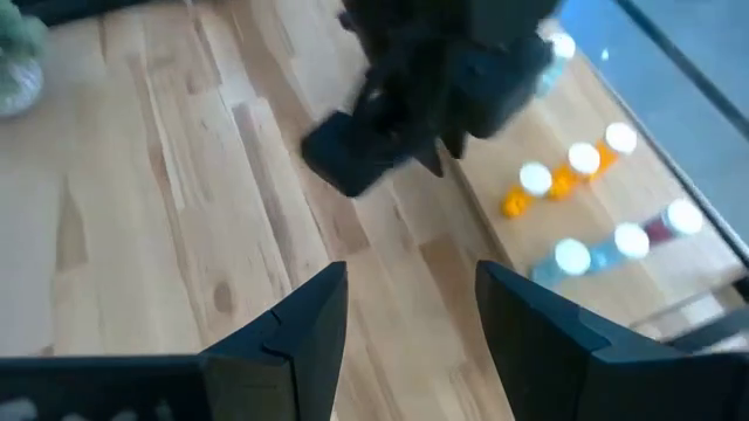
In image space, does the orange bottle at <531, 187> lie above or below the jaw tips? Above
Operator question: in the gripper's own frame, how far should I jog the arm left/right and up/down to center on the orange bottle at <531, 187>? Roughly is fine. Right by 12 cm, down by 4 cm
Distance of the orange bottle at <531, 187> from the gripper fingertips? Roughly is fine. Approximately 26 cm
